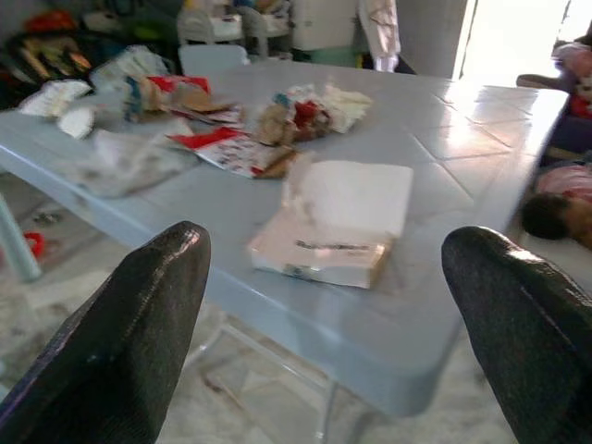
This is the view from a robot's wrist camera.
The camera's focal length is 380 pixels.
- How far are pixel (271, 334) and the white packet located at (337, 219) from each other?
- Roughly 0.118 meters
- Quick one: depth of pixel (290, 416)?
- Roughly 0.953 meters
